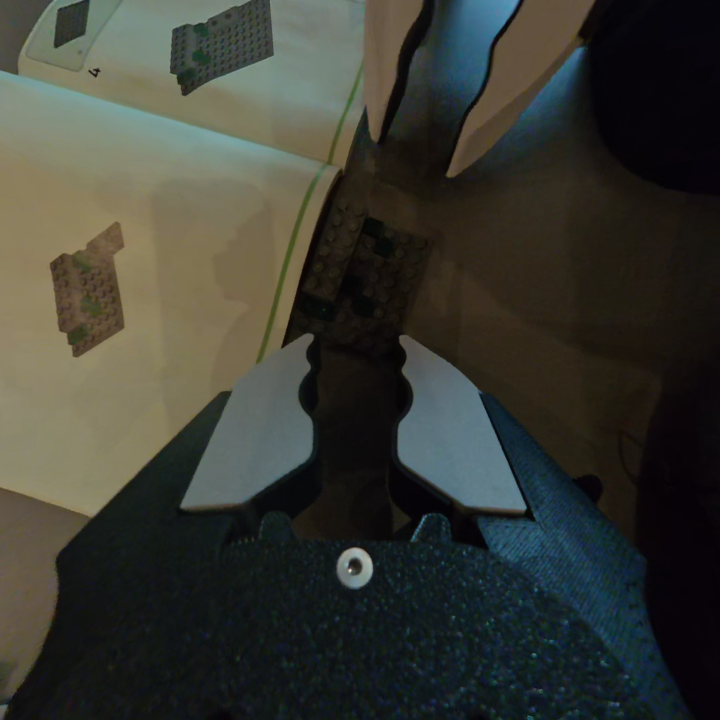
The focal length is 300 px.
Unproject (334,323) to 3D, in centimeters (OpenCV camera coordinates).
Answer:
(-1.3, -1.8, 14.8)

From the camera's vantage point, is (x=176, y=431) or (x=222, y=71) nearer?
(x=176, y=431)

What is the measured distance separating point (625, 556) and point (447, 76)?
9.68 inches

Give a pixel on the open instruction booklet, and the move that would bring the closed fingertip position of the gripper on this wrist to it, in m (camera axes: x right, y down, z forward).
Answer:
(156,195), offset (-0.091, -0.065, -0.008)

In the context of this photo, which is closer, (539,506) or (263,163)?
(539,506)

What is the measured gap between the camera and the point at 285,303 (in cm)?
13.8

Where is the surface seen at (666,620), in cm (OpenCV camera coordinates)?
(13.5, 11.5, 13.3)

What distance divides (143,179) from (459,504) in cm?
17.8

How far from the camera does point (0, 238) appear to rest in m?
0.137

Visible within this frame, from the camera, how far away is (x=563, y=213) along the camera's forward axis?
6.22 inches

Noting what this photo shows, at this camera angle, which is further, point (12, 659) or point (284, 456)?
point (12, 659)

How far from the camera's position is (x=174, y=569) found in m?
0.052

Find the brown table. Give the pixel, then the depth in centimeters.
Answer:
(545, 272), 15.4 centimeters

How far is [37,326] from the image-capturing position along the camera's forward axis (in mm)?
138

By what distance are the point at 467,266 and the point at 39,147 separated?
0.204 m

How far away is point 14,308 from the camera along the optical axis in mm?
138

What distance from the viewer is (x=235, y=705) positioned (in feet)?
0.120

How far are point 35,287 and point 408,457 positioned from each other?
0.182 metres

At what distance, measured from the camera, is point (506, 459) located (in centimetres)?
7.3
